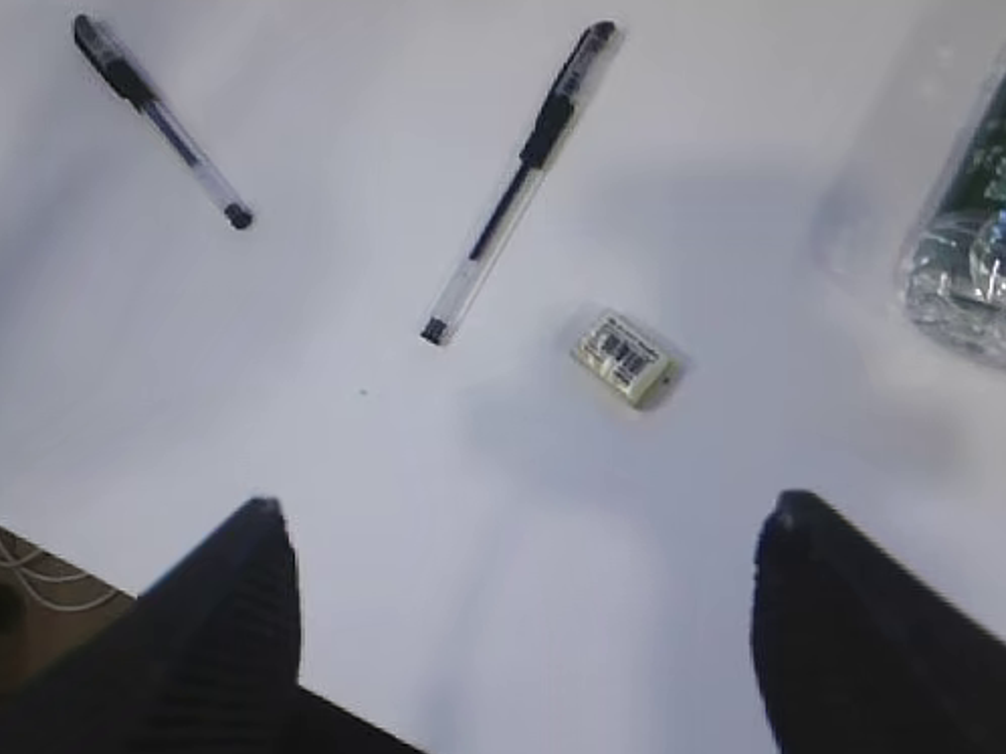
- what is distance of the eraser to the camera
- roughly 14.1 inches
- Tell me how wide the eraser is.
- roughly 0.9 inches
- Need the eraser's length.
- roughly 1.3 inches
